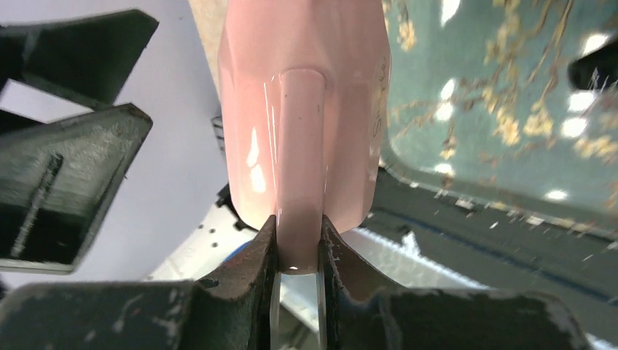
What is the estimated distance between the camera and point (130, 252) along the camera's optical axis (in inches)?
26.35

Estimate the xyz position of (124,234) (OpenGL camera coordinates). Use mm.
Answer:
(-385, -119, -650)

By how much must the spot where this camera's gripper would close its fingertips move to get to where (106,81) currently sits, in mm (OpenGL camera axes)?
(-122, 80, -44)

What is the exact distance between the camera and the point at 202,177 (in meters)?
0.746

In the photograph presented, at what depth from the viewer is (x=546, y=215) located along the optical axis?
272 mm

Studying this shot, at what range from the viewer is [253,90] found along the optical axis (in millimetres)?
123

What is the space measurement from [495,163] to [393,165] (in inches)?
4.39

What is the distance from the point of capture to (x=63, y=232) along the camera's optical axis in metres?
0.141

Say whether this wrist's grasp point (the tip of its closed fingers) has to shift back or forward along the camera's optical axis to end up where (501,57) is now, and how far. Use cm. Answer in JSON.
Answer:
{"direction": "forward", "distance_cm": 10.2}

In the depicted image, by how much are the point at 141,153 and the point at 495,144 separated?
617 millimetres

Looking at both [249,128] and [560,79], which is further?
[560,79]

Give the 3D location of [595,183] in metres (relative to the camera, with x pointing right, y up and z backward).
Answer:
(0.227, -0.005, -0.247)

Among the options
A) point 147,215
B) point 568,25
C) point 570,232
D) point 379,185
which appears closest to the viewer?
point 568,25

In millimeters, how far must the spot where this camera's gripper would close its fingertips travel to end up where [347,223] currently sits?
27

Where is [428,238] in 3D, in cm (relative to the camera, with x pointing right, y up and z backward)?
(15.3, -7.9, -40.5)

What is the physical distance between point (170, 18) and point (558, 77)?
0.624 m

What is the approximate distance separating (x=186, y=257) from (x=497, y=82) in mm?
414

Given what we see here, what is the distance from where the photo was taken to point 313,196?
12.4cm

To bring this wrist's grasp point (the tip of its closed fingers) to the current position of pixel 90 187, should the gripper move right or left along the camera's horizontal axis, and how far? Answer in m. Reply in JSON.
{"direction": "left", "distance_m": 0.088}

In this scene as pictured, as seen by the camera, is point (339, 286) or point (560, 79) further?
point (560, 79)

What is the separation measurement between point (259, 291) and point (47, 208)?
0.384ft

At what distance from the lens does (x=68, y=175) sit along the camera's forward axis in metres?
0.124

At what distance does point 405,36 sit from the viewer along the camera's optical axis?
300mm

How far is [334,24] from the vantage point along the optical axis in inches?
4.49

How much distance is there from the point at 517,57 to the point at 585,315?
256 mm

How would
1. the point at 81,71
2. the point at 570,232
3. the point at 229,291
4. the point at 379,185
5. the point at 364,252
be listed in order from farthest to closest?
the point at 364,252
the point at 379,185
the point at 570,232
the point at 81,71
the point at 229,291

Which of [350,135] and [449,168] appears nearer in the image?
[350,135]
